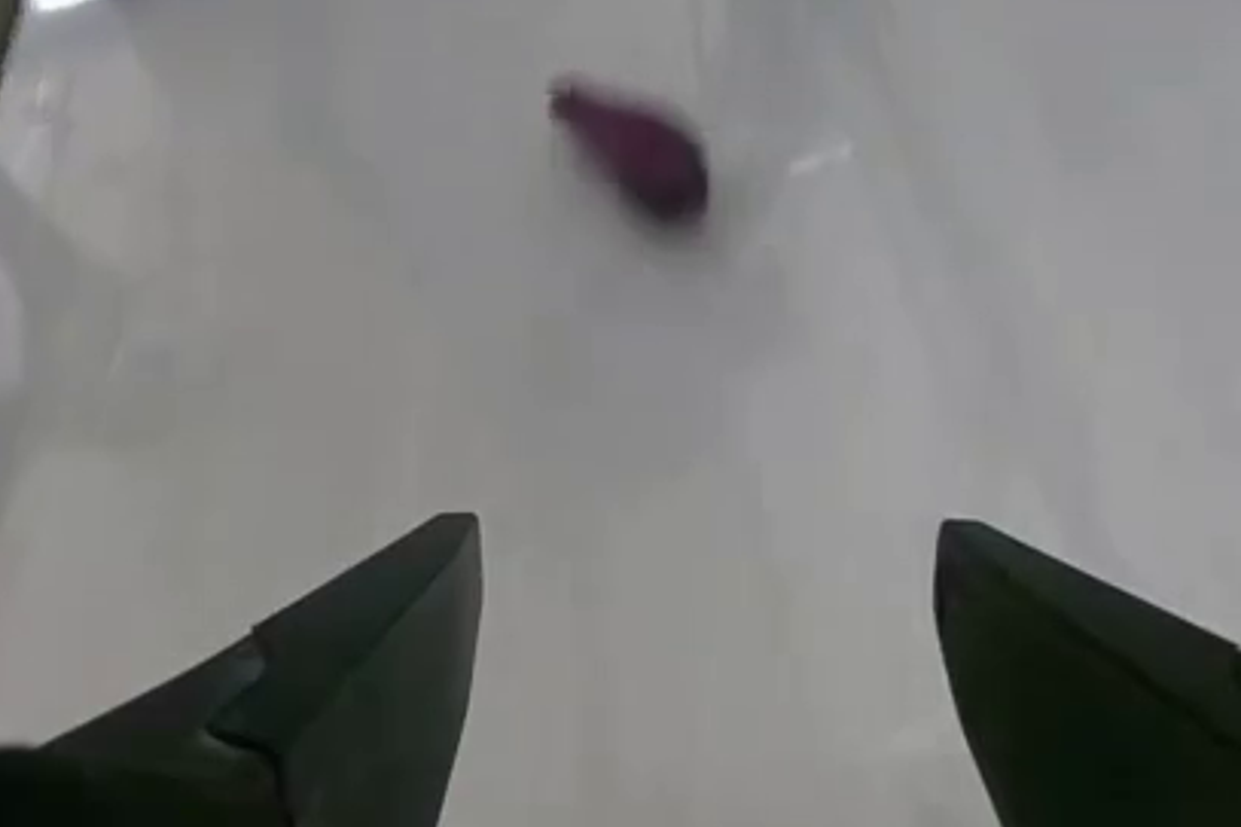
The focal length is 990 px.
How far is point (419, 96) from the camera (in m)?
0.322
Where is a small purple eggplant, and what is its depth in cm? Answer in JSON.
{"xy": [635, 141], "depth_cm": 26.0}
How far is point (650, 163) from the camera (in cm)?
25.6
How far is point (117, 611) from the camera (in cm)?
25.2
